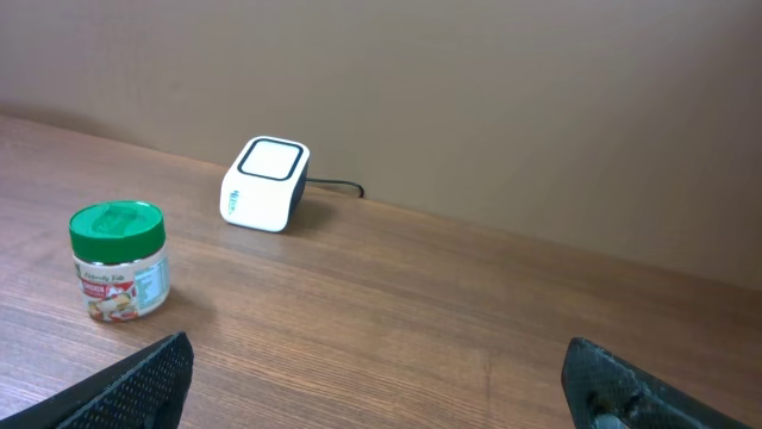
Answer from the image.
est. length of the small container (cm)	9.9
